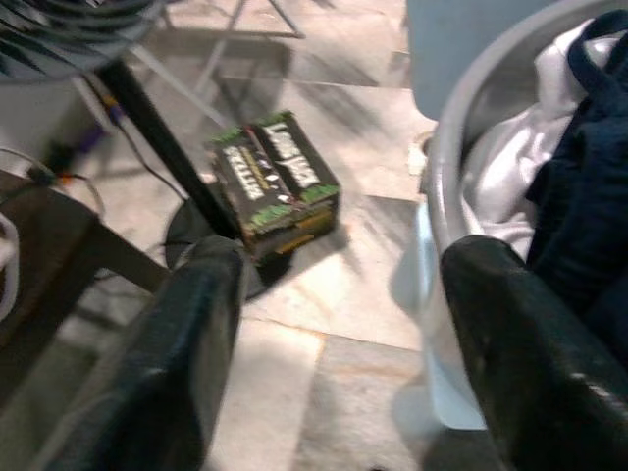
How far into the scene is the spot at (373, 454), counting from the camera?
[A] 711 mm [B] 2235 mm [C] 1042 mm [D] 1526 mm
A
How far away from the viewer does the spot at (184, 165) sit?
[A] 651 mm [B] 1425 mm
A
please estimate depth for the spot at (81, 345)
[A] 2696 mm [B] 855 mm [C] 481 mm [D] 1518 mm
B
